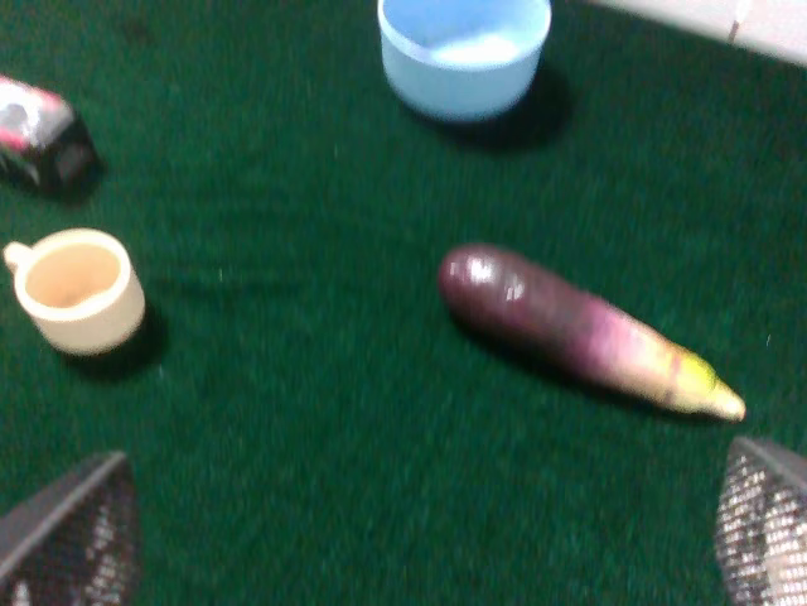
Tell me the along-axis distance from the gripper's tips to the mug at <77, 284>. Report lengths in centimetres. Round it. Approximately 30 cm.
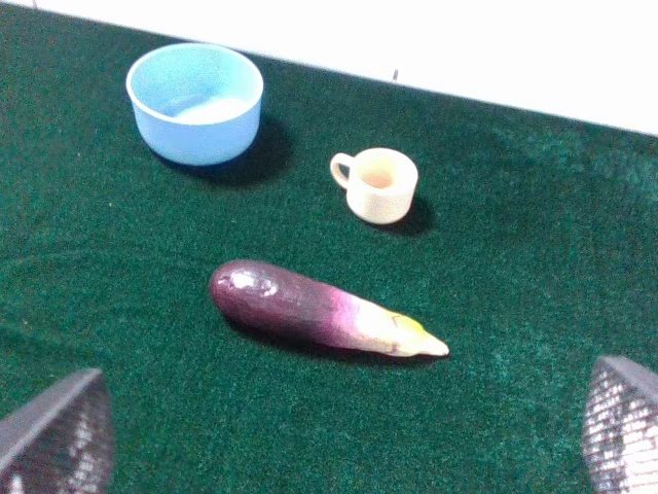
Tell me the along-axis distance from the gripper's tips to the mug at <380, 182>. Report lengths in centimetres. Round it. Approximately 42 cm.
